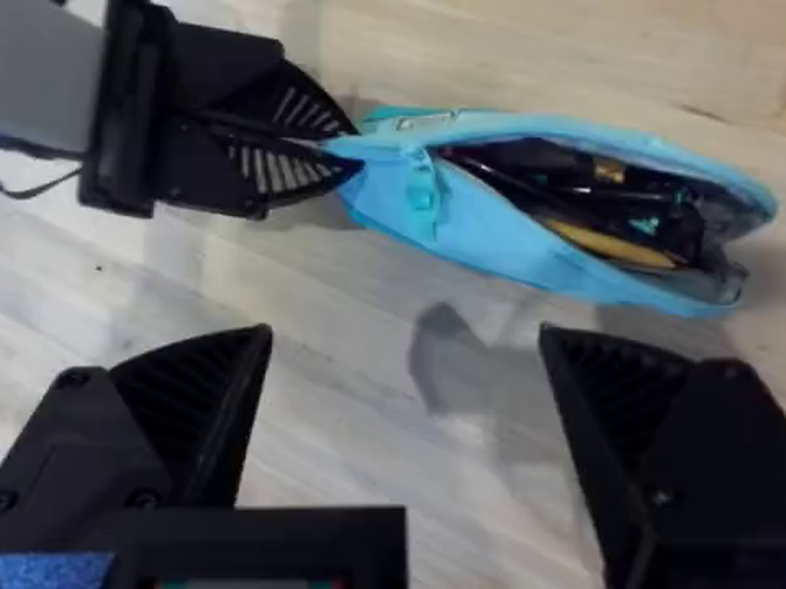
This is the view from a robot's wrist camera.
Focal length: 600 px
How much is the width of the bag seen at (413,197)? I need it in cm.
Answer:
8 cm.
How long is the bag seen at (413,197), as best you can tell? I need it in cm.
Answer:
21 cm.
